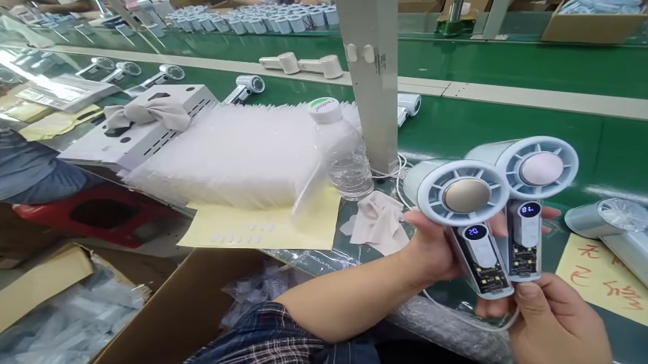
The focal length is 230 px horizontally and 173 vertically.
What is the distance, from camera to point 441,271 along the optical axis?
0.189 metres

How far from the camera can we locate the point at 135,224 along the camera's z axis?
1615mm

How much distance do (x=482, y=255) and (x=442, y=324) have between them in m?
0.177

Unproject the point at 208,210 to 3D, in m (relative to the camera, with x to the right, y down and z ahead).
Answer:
(-0.217, 0.074, 0.479)

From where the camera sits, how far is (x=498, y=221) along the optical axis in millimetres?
156

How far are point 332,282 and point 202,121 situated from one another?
1.399 feet

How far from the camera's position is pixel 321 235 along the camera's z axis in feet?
1.223

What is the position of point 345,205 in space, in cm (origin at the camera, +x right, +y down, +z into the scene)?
(4.0, 5.5, 40.0)

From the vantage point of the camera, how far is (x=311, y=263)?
1.134 ft

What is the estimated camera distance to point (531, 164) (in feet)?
0.460

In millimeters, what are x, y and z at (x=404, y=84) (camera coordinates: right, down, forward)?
(208, -324, 594)

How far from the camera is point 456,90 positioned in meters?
0.547

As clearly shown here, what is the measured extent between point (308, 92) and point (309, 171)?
67.2 cm

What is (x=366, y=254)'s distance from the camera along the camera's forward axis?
329 millimetres

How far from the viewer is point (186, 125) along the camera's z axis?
466mm

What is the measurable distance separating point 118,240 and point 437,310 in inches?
77.65

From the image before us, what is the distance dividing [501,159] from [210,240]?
0.456m

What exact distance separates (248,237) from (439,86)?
2.044ft
